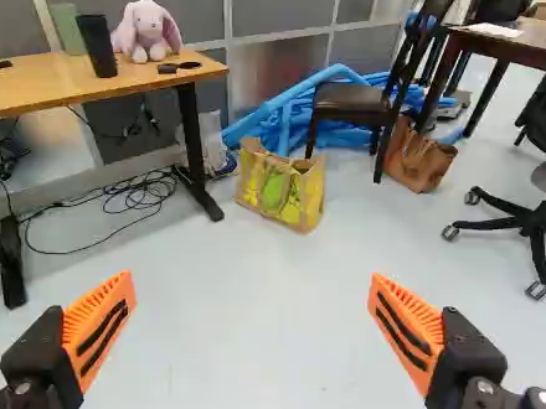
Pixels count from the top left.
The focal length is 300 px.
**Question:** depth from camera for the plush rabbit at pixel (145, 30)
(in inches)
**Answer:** About 41.1in.

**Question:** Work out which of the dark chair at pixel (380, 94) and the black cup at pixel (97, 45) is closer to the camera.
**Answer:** The black cup.

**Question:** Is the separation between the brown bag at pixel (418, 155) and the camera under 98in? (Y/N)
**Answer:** Y.

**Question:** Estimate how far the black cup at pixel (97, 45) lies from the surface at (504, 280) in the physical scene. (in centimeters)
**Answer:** About 176.0cm.

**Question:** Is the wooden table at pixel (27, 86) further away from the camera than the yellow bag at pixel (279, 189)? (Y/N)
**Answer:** N.

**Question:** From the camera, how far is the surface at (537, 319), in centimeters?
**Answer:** About 116.5cm.

